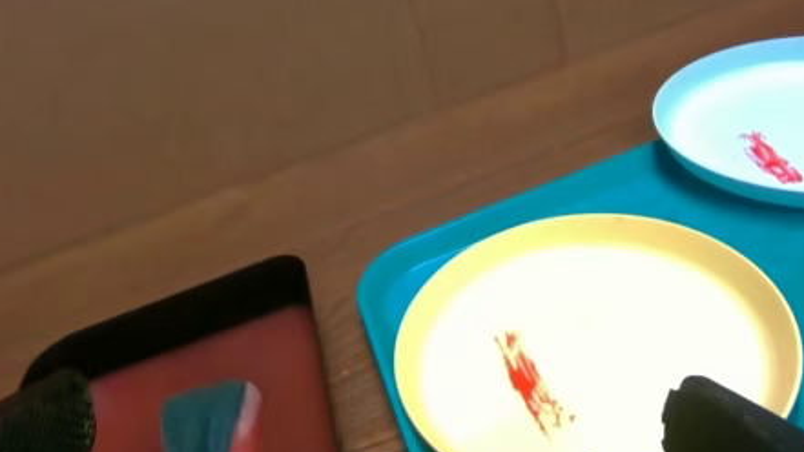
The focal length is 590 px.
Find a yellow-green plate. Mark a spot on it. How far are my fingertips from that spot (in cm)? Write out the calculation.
Where the fingertips would meet: at (376, 402), depth ≈ 9.5 cm
Yellow-green plate: at (598, 345), depth ≈ 30.0 cm
Forward = object depth - fingertip depth = 30.0 - 9.5 = 20.5 cm
Right of the fingertips ≈ 11.1 cm
Down from the fingertips ≈ 4.3 cm
Straight-line distance = √(forward² + right² + down²) = √(20.5² + 11.1² + 4.3²) = 23.7 cm
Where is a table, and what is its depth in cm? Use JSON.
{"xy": [343, 192], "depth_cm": 54.0}
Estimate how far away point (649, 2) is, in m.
0.64
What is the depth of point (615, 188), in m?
0.42
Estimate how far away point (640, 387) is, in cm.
27.3
